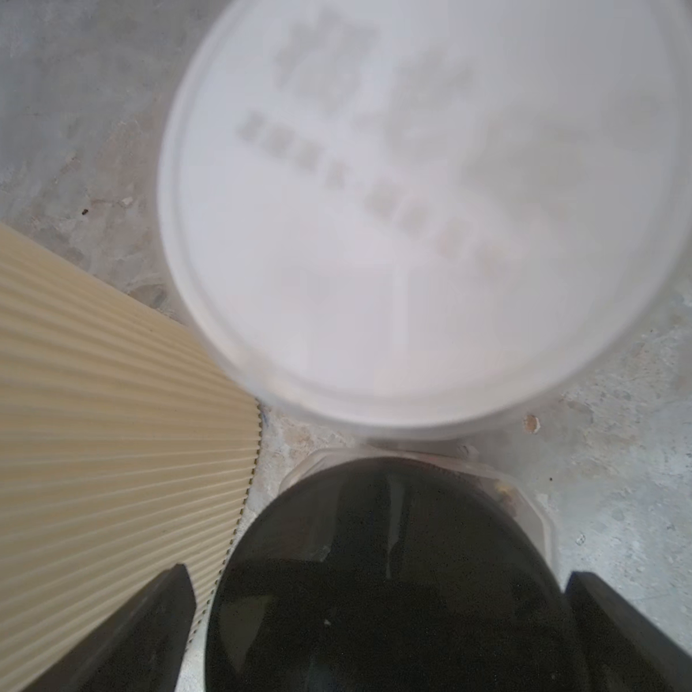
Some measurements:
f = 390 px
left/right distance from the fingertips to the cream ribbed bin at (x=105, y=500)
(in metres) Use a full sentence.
The horizontal offset in the image from the tool tip to the cream ribbed bin at (x=105, y=500) is 0.085 metres to the left.
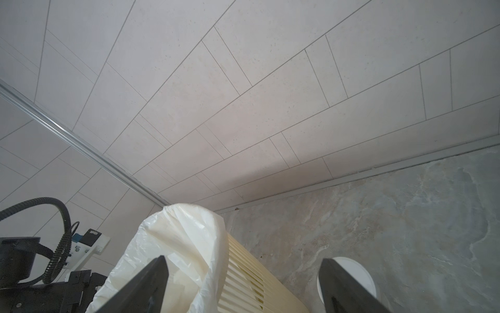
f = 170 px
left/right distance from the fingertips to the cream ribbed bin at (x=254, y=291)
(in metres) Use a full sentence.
The horizontal offset in the image from the tool tip to the cream ribbed bin at (x=254, y=291) is 0.013 metres to the right.
